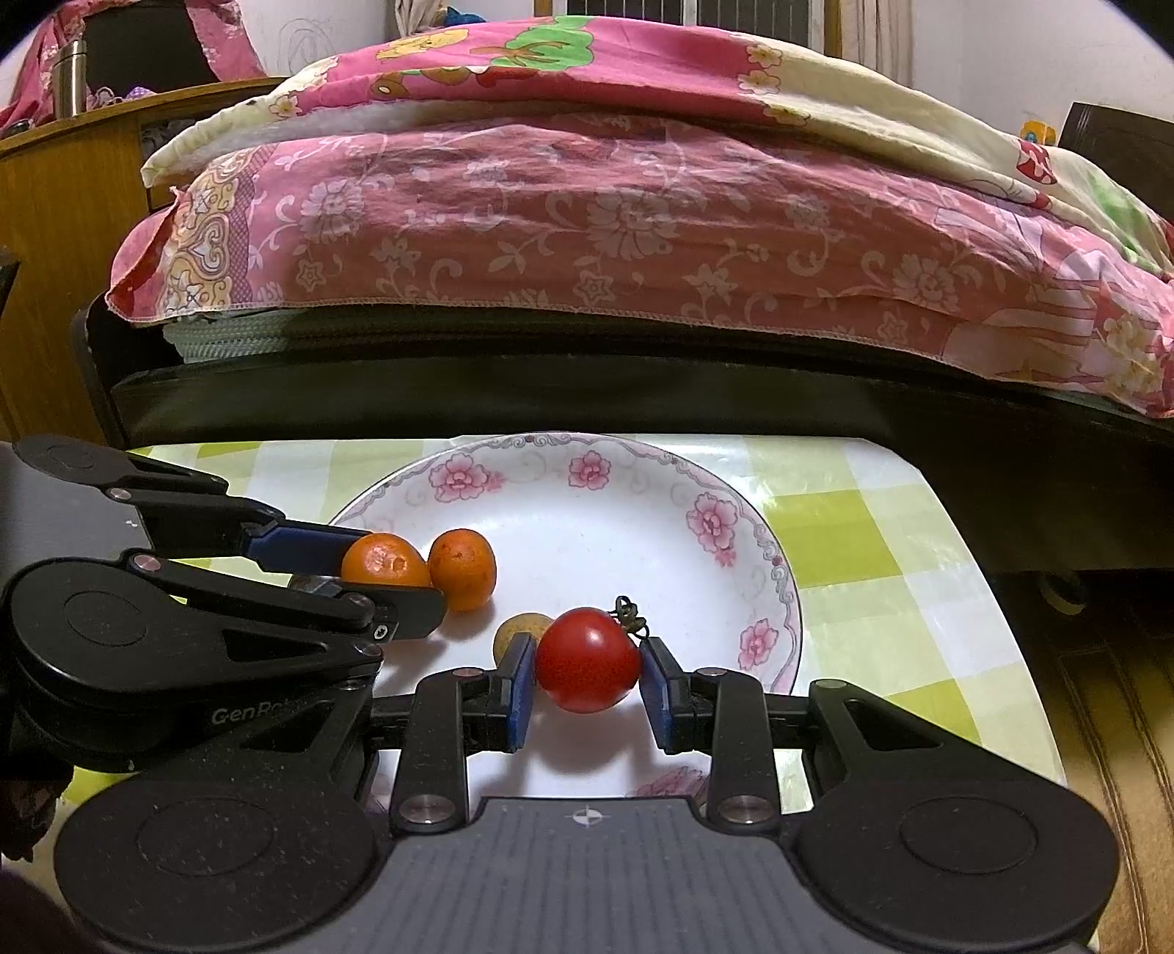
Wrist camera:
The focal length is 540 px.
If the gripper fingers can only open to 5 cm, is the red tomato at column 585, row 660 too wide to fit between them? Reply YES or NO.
NO.

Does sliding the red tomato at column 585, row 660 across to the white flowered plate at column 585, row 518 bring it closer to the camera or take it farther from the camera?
Farther.

